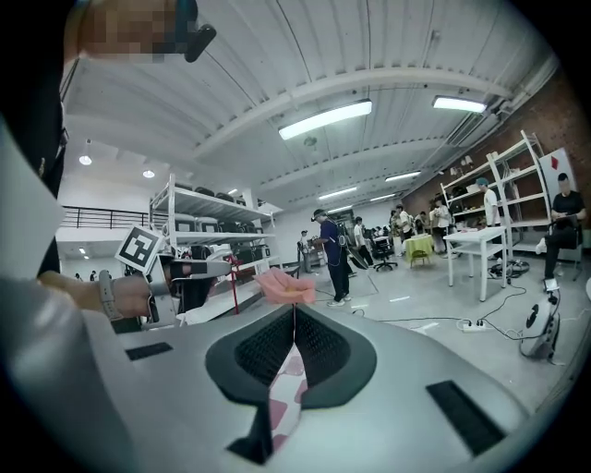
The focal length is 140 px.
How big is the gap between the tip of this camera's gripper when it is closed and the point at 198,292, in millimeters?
222

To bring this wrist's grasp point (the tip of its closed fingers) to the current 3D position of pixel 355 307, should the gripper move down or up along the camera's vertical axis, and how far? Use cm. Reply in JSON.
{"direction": "down", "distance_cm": 108.5}

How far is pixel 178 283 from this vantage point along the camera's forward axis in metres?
0.187

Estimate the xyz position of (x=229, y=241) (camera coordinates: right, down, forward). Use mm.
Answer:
(-1116, 105, 2240)

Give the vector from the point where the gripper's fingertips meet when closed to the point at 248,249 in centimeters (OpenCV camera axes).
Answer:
(-68.7, 16.5, 192.0)

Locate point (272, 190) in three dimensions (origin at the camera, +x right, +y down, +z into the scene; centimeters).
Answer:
(-68.5, -137.6, 414.9)

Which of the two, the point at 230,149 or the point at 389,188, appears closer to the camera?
the point at 230,149

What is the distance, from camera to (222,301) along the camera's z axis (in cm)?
155.6

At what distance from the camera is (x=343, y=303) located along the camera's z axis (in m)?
2.181

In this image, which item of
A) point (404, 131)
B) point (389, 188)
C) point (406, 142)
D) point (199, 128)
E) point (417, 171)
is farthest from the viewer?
point (389, 188)

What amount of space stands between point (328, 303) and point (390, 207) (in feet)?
16.221

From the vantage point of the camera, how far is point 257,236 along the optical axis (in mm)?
2263

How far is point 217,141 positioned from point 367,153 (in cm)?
303.9

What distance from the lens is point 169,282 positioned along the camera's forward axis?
0.175m

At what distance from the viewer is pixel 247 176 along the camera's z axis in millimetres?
3087

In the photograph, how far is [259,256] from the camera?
2.384 metres

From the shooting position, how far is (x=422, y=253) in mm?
2465

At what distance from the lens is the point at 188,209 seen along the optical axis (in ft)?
5.040

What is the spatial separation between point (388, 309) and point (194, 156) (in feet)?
12.122

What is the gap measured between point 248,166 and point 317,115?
1.864 metres

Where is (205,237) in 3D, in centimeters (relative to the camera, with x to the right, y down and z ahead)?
(-101.8, 2.8, 142.5)

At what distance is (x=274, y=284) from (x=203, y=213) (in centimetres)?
150.0

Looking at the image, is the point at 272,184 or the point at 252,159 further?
the point at 272,184

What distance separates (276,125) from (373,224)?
504.0 cm

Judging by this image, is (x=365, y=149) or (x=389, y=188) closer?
(x=365, y=149)

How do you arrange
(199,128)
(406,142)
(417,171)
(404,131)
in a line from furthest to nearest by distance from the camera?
1. (417,171)
2. (406,142)
3. (404,131)
4. (199,128)

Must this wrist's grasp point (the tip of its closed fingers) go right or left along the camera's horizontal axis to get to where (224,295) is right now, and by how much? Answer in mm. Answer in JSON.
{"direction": "left", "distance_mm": 1010}
